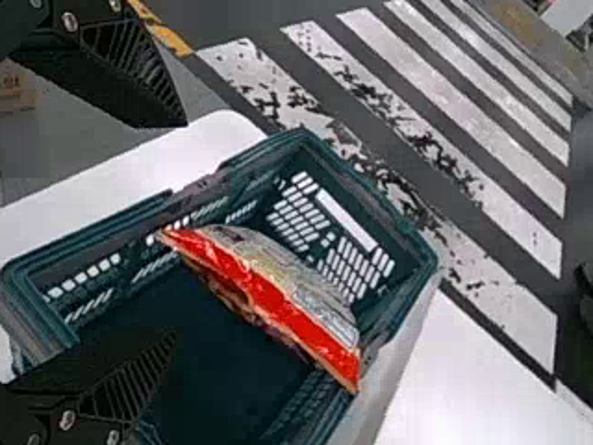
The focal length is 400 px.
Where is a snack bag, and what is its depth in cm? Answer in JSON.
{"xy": [269, 301], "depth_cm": 28.3}
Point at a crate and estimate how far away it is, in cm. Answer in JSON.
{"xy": [417, 238], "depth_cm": 40.4}
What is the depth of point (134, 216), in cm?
27.8
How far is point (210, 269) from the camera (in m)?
0.283
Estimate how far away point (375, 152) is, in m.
2.156
